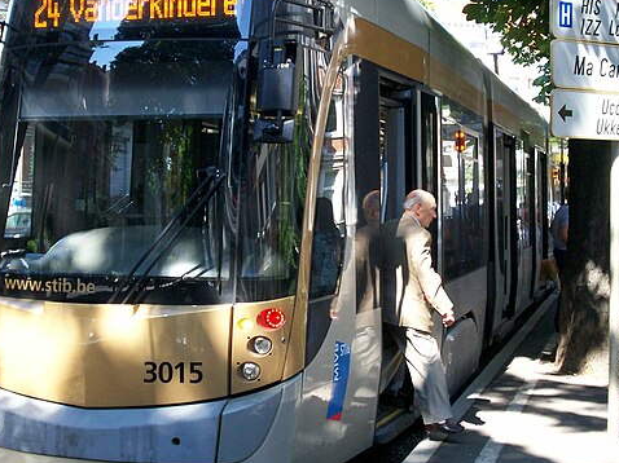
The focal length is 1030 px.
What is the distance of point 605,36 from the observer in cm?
752

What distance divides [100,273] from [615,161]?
401 cm

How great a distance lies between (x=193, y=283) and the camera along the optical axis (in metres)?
5.37

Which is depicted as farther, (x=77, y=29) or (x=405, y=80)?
(x=405, y=80)

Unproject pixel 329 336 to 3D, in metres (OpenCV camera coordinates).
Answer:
(0.12, 0.61, 5.95)

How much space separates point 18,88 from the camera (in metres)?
5.92

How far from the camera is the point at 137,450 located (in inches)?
208

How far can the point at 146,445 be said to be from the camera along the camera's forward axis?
17.3ft

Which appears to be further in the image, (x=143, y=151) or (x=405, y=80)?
(x=405, y=80)

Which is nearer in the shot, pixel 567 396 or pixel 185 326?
pixel 185 326

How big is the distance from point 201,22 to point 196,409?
209 centimetres

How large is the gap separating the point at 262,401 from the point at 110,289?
99 cm

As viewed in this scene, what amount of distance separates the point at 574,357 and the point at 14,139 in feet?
21.1

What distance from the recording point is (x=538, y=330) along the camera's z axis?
565 inches

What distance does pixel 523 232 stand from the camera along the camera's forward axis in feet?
48.4

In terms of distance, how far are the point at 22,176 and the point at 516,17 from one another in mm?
6774

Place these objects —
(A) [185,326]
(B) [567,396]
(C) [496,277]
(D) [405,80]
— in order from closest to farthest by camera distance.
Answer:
(A) [185,326] < (D) [405,80] < (B) [567,396] < (C) [496,277]

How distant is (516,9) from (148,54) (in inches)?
237

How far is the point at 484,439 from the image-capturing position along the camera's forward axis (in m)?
7.70

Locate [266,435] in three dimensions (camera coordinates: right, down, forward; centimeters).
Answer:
(-22, 105, 534)

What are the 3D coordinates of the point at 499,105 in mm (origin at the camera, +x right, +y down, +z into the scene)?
(2311, -1538, 12452)

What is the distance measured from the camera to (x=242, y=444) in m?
5.29

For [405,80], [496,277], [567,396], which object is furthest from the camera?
[496,277]
